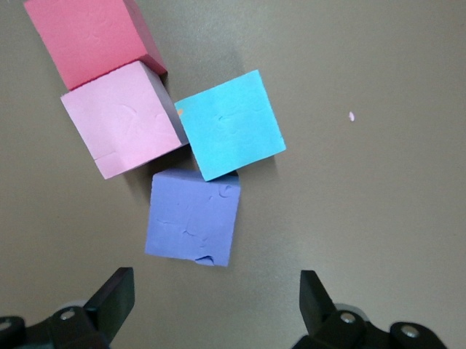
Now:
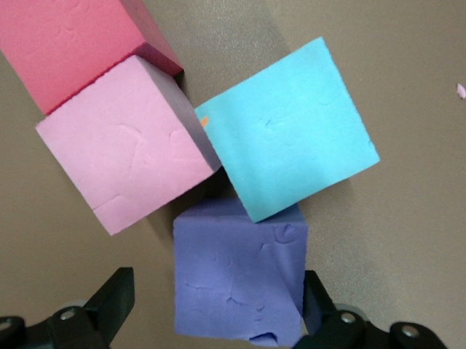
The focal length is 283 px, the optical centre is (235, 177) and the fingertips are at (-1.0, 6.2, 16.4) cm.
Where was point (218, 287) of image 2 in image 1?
[178, 223]
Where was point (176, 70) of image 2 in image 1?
[162, 71]
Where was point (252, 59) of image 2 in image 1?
[217, 73]
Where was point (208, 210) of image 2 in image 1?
[176, 173]
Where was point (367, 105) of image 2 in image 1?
[292, 117]
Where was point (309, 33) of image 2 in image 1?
[258, 61]
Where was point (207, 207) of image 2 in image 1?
[175, 172]
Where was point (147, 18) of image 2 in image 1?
[146, 32]
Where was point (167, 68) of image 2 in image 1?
[156, 69]
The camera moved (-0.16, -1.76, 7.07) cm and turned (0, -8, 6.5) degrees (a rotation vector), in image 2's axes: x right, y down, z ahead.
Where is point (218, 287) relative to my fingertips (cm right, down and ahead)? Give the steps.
Match in image 1: (178, 223)
Lens distortion: small
Without the rotation = (178, 223) rotated by (0, 8, -6.5) degrees = (224, 226)
Parallax in y = 226 - 287 = -61 px
Pixels from centre = 226 - 177 = 49 px
Depth = (focal length * move down - pixels from centre * move ahead) / parallax = (283 * (-1.76) - 49 * 7.07) / (-61) = (-498.08 - 346.43) / (-61) = -844.51 / (-61) = 13.8 cm
Right of the camera = (x - centre x) * depth / focal length = (218 - 235) * 13.8 / 283 = -0.8 cm
Down from the camera = (y - centre y) * depth / focal length = (287 - 177) * 13.8 / 283 = 5.4 cm
Offset = (right, down, depth) - fingertips = (-0.8, 5.4, 13.8) - (-1.0, 6.2, 16.4) = (0.2, -0.8, -2.6) cm
Is that point where the fingertips would close? maybe
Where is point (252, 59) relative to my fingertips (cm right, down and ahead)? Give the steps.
Match in image 1: (217, 73)
Lens distortion: small, but there's too little parallax to triangulate reliably
Depth by eye ≈ 17.4 cm
Right of the camera = (x - centre x) * depth / focal length = (252 - 235) * 17.4 / 283 = 1.0 cm
Down from the camera = (y - centre y) * depth / focal length = (59 - 177) * 17.4 / 283 = -7.3 cm
Offset = (right, down, depth) - fingertips = (1.0, -7.3, 17.4) - (-1.0, 6.2, 16.4) = (2.0, -13.5, 1.0) cm
Is that point where the fingertips would close? no
